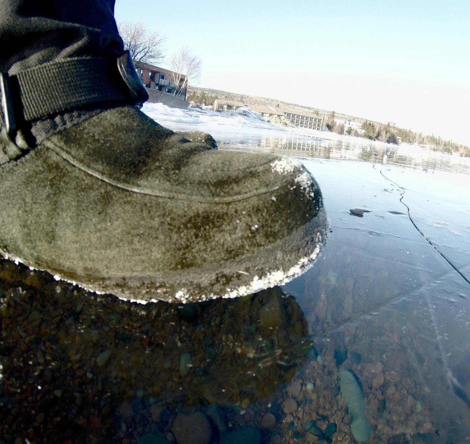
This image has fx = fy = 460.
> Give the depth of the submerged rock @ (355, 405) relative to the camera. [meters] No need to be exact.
0.68 m
